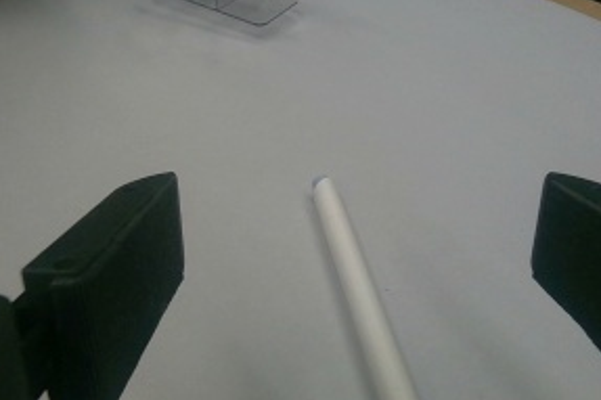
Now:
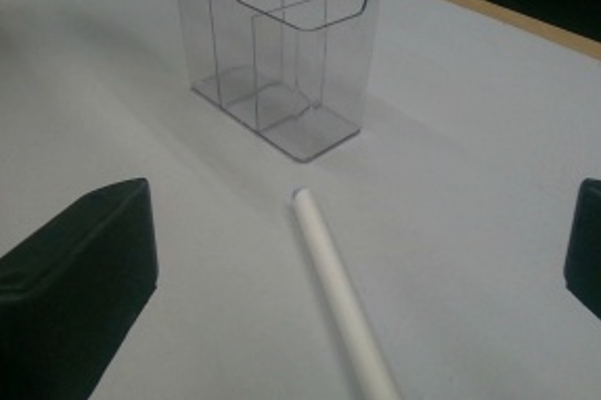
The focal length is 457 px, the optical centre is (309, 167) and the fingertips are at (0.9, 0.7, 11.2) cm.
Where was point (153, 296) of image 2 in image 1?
[181, 286]
